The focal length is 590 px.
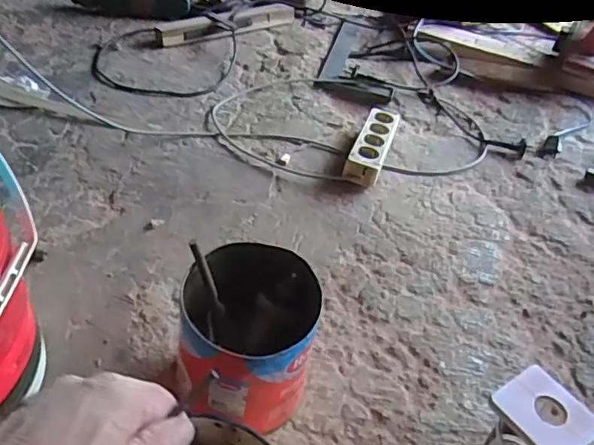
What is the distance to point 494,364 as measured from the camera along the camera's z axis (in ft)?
2.48

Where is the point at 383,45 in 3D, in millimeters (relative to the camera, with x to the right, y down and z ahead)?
(197, -404, 1350)

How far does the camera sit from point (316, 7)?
1.43m

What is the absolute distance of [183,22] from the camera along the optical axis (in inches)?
50.50

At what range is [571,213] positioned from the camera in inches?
39.16

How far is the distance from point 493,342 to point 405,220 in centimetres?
23.8

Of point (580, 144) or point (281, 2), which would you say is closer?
point (580, 144)

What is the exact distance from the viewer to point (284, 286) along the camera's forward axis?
657mm

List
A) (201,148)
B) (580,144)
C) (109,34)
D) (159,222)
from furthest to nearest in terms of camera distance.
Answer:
(109,34) → (580,144) → (201,148) → (159,222)

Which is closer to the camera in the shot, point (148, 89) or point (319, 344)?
point (319, 344)

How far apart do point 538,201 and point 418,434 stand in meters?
0.52

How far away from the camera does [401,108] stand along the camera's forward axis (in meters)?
1.18

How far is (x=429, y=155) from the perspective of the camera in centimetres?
106.6

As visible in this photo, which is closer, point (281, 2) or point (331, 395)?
point (331, 395)

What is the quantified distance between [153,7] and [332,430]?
1.01 m

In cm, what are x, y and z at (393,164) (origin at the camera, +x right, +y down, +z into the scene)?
(17.0, -10.3, 104.0)

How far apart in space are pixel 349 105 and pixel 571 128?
17.32 inches

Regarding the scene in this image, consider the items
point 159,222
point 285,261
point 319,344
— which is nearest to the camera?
point 285,261

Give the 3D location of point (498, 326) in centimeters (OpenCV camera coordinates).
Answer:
(27.5, 14.2, 80.7)

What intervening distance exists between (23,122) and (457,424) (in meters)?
0.85

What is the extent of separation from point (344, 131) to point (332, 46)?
1.078 feet

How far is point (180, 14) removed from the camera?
1301 mm

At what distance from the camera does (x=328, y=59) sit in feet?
4.22
